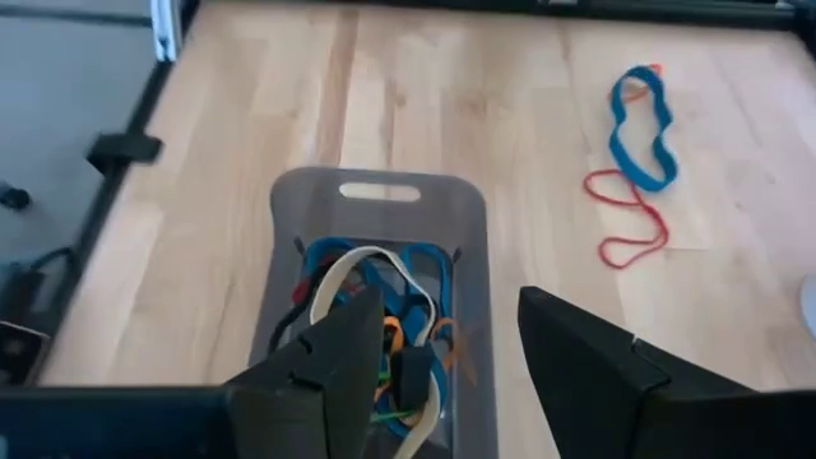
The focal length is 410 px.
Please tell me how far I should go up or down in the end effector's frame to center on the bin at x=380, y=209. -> Down 3.5cm.
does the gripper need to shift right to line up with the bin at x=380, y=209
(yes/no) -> No.
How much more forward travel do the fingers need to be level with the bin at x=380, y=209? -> 19.2cm.
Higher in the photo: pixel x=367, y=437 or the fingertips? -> The fingertips.
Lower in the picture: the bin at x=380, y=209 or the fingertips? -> The fingertips.
